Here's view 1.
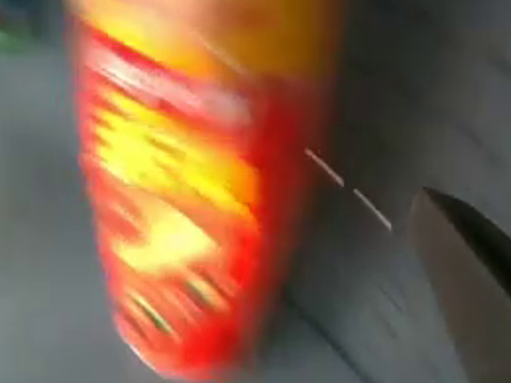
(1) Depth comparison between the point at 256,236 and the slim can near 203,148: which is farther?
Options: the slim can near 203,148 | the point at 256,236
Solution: the point at 256,236
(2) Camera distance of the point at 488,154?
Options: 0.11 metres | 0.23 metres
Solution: 0.23 metres
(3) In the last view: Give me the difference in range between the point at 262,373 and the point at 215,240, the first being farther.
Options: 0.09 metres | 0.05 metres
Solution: 0.09 metres
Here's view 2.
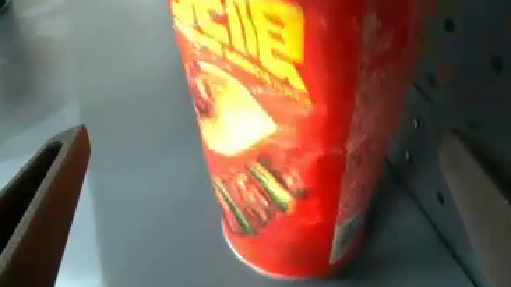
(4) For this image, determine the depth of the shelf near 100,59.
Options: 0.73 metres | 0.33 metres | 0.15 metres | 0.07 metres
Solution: 0.33 metres
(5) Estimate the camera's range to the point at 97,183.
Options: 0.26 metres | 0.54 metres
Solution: 0.26 metres
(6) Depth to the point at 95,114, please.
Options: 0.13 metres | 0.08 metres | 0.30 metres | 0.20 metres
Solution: 0.30 metres
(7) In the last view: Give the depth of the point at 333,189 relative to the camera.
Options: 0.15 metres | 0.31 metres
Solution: 0.15 metres
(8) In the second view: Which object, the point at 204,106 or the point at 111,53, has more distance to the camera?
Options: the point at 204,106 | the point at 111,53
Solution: the point at 111,53
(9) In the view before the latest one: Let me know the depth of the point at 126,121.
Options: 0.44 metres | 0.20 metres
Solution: 0.20 metres
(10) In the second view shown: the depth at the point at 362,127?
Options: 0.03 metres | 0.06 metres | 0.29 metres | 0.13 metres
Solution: 0.13 metres
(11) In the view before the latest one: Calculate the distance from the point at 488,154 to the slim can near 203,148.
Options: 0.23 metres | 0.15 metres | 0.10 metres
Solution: 0.10 metres
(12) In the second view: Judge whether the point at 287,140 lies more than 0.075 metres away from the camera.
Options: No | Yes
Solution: Yes
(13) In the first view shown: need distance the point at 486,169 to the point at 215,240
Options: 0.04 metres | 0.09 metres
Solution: 0.09 metres
